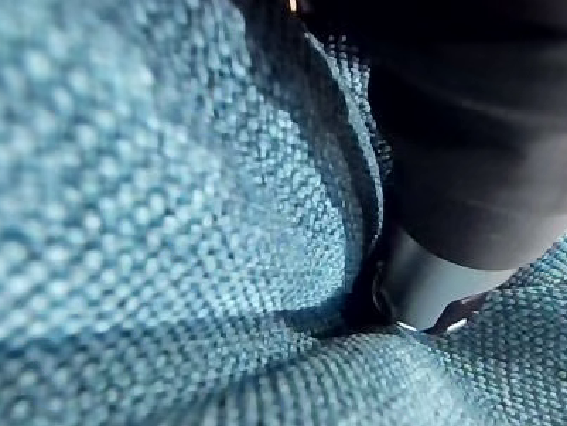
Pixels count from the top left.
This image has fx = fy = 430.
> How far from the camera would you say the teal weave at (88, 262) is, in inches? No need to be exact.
2in.
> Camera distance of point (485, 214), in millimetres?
72mm.
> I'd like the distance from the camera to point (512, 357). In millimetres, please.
86mm.
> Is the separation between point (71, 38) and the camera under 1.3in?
Nope.
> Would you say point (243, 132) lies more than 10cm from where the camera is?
Nope.
